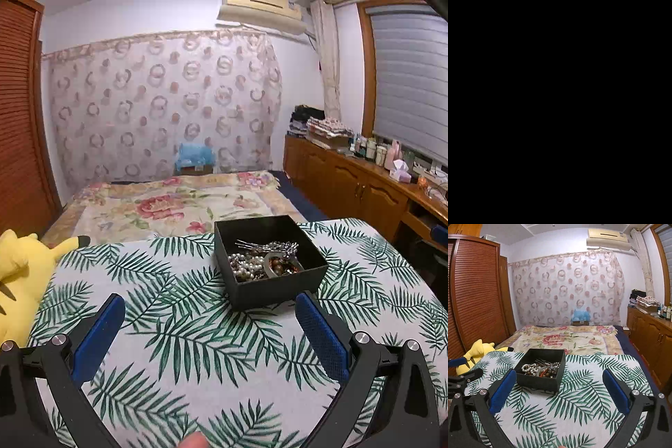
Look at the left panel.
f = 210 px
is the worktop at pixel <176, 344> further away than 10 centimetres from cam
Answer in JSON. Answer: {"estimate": true}
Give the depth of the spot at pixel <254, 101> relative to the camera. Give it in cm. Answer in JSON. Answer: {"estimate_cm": 185.2}
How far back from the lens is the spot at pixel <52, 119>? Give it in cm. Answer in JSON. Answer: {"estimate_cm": 139.2}
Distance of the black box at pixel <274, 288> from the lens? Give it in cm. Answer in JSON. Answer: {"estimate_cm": 24.1}
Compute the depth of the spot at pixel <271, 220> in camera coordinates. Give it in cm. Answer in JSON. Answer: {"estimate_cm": 34.5}
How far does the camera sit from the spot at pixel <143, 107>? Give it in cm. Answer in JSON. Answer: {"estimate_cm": 166.2}
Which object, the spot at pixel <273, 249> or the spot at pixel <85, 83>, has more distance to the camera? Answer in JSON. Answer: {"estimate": "spot at pixel <85, 83>"}
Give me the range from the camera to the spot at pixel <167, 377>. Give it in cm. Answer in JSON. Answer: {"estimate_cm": 17.4}
